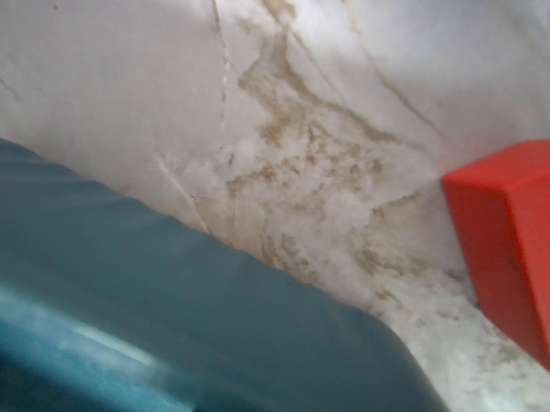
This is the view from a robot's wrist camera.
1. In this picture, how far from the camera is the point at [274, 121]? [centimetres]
8.7 centimetres
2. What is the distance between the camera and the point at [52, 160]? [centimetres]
9.9 centimetres
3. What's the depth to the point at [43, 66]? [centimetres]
9.2 centimetres
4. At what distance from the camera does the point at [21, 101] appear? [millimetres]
95 millimetres
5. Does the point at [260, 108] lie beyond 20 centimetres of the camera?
nope
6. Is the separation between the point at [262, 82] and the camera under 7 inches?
yep
